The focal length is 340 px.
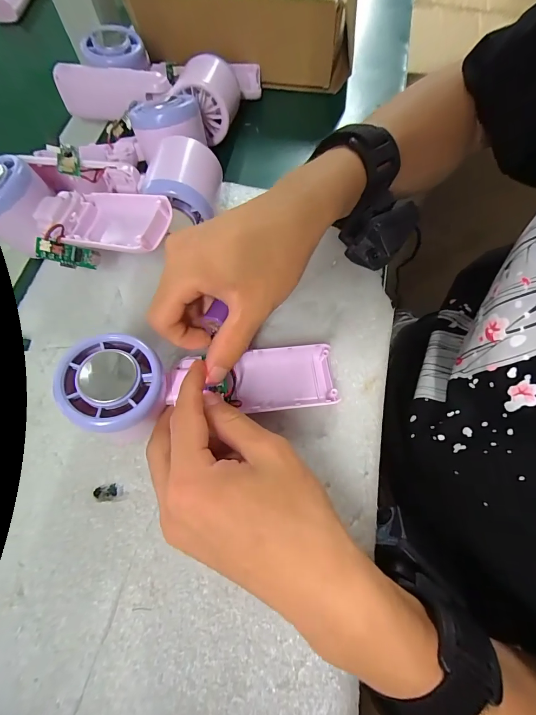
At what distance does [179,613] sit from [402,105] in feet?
1.224

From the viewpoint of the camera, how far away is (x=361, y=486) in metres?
0.210

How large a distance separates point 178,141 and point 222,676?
1.106 feet

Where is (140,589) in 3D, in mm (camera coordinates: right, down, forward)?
(-72, 131, 192)

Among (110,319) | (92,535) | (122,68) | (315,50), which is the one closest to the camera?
(92,535)

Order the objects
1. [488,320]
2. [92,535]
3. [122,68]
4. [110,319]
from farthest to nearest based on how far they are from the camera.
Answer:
[122,68], [110,319], [488,320], [92,535]

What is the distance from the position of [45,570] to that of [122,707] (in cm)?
8.1

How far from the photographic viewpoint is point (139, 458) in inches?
8.74

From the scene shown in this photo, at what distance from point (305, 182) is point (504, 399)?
7.20 inches

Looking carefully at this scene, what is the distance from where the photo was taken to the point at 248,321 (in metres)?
0.199

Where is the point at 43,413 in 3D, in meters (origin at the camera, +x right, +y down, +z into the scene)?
(-0.155, 0.039, 0.233)

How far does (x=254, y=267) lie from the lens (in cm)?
19.0

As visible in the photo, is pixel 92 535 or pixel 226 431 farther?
pixel 92 535

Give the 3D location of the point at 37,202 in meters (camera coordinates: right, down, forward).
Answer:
(-0.171, -0.114, 0.250)

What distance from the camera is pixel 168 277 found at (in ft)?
0.589

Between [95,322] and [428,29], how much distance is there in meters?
0.721

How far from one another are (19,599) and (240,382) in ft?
0.578

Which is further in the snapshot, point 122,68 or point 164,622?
point 122,68

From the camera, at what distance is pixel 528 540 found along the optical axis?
198mm

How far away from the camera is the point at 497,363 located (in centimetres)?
21.8

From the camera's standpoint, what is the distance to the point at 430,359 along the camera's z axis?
1.020ft

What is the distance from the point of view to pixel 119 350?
0.192m
